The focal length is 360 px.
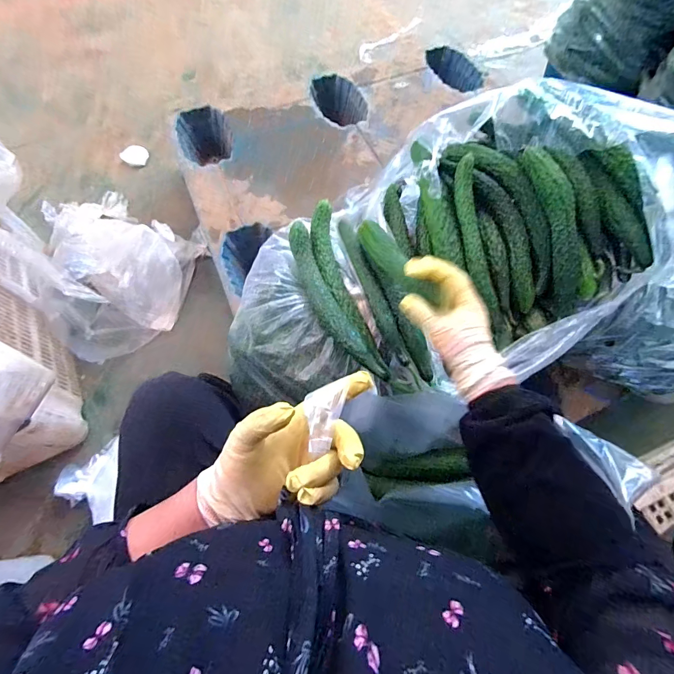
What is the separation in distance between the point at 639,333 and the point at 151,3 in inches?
81.64

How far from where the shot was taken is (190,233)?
1.048 m

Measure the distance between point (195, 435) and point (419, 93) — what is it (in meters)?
1.144

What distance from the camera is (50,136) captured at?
3.797ft

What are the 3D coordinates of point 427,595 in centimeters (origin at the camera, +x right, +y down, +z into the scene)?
(5.4, 15.3, 21.7)

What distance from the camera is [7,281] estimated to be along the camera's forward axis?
729 millimetres

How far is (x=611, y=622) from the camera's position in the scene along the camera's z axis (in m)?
0.233

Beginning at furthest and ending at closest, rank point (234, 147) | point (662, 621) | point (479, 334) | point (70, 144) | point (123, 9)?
1. point (123, 9)
2. point (70, 144)
3. point (234, 147)
4. point (479, 334)
5. point (662, 621)

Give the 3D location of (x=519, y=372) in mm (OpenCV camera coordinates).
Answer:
(270, 51, 521)

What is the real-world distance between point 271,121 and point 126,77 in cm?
68.6

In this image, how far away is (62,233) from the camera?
36.23 inches

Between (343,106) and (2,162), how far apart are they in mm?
912

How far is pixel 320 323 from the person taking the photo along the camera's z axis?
54.5cm

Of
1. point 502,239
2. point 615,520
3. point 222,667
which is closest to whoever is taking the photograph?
point 222,667

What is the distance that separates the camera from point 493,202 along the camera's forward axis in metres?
0.570

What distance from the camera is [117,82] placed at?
125.7 cm

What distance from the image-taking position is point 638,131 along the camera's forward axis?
0.482 m

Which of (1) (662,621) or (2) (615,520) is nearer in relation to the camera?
(1) (662,621)

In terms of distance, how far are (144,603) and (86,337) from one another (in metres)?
0.882

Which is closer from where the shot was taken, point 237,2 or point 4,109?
point 4,109

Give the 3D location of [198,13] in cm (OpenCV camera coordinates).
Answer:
(-55.9, -132.5, 144.4)

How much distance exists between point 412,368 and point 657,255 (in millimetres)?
382

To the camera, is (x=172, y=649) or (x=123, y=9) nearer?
(x=172, y=649)
